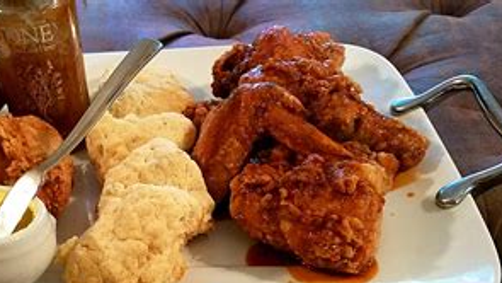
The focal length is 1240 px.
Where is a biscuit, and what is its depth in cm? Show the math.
Location: (135, 137)
Edge pixels: (87, 149), (193, 123)
Span in pixels = sqrt((193 - 87)^2 + (149 - 123)^2) = 109 px
True span ≈ 6.9 cm
Distance from the camera = focal length * true span / span in pixels = 1240 * 6.9 / 109 = 78.5 cm
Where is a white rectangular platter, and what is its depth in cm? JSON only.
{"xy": [215, 277], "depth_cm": 71.0}
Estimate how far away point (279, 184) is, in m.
0.72
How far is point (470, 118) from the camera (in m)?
0.86
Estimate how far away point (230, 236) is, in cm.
74.9
